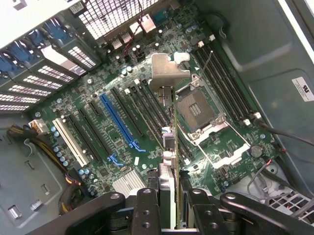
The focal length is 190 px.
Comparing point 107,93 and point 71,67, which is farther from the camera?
point 107,93

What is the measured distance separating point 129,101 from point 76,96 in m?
0.086

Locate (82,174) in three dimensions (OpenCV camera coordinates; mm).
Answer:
(-121, 89, 312)

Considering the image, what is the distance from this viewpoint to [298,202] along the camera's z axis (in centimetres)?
29.9

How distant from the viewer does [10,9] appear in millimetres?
301

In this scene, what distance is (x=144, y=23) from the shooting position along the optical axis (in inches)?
11.10

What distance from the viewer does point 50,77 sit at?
9.83 inches

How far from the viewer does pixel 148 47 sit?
0.311m

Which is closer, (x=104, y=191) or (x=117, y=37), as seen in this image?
(x=117, y=37)

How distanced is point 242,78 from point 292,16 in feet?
0.487

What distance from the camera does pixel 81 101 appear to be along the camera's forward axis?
1.023 ft

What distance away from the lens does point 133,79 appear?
12.28 inches

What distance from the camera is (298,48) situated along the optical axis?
18.6 centimetres

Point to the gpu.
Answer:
(174,122)

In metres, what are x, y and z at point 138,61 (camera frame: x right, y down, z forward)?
(-0.029, -0.094, 0.311)

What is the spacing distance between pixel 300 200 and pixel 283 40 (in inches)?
9.92

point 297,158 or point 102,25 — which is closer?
point 102,25

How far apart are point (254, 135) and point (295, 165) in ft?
0.269
